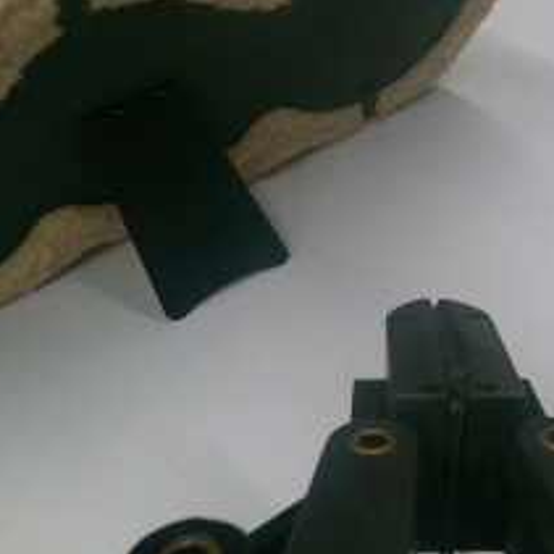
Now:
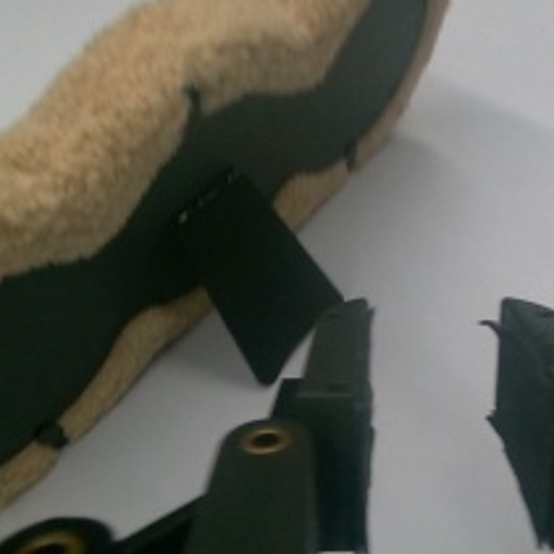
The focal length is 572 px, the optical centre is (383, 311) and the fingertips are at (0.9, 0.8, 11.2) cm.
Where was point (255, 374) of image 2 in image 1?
[164, 309]
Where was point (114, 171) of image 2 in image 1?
out of view
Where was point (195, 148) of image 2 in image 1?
[96, 47]
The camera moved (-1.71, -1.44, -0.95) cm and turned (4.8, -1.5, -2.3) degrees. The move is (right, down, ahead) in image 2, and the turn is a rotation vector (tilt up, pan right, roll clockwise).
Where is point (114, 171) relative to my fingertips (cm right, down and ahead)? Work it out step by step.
In image 1: out of view, so can't triangulate
Estimated depth ~ 13.7 cm
Right of the camera = (x - centre x) * depth / focal length = (114 - 383) * 13.7 / 572 = -6.4 cm
Down from the camera = (y - centre y) * depth / focal length = (171 - 311) * 13.7 / 572 = -3.4 cm
Offset = (right, down, depth) - fingertips = (-6.4, -3.4, 13.7) - (0.9, 0.8, 11.2) = (-7.3, -4.2, 2.5) cm
Between the fingers? no
